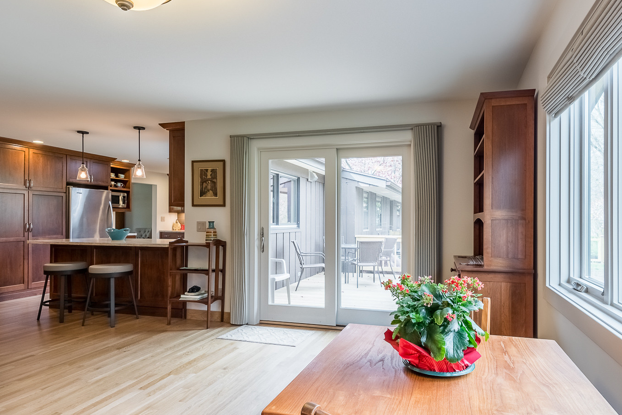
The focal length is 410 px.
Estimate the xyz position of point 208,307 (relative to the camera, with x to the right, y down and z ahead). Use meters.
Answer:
(-1.14, 1.14, 4.64)

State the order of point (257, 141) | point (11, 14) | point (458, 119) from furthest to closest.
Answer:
point (257, 141) → point (458, 119) → point (11, 14)

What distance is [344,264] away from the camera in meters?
4.54

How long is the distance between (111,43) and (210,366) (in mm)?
2518

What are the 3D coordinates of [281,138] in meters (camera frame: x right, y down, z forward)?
(-0.32, -0.78, 4.74)

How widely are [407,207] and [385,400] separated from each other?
3.38 meters

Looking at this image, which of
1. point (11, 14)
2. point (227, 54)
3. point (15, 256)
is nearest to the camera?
point (11, 14)

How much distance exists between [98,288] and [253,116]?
3086 millimetres

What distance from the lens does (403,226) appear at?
4283mm

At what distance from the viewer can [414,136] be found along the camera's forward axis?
13.5 feet

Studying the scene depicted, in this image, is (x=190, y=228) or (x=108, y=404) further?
(x=190, y=228)

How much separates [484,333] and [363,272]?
3.22 metres

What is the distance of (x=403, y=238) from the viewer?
428cm

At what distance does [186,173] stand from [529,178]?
3910mm

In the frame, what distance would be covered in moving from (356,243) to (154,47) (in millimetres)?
2659

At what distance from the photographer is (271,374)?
10.3ft

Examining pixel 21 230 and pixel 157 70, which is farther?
pixel 21 230

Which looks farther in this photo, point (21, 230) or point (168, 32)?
point (21, 230)

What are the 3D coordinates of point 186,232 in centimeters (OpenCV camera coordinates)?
(-153, 32, 516)

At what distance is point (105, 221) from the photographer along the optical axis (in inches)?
315

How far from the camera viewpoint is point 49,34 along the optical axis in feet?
9.35

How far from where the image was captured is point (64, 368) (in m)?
3.34

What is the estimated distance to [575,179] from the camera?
7.09 feet
